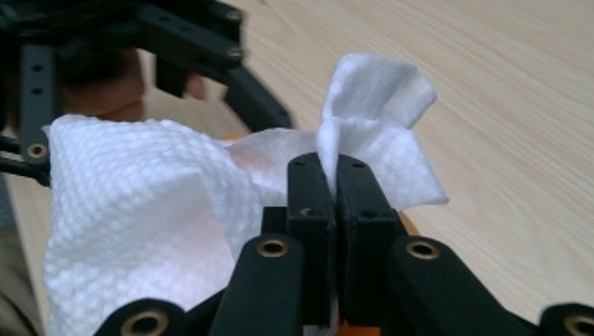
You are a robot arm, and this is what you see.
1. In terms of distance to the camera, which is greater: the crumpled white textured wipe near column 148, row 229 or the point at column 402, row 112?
point at column 402, row 112
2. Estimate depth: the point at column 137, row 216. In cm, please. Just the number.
8.9
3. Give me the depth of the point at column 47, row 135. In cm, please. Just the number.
13.2
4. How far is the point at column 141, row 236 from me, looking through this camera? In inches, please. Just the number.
3.6
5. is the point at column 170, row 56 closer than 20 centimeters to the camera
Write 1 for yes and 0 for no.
1
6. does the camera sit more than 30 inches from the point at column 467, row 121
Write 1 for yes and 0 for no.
0
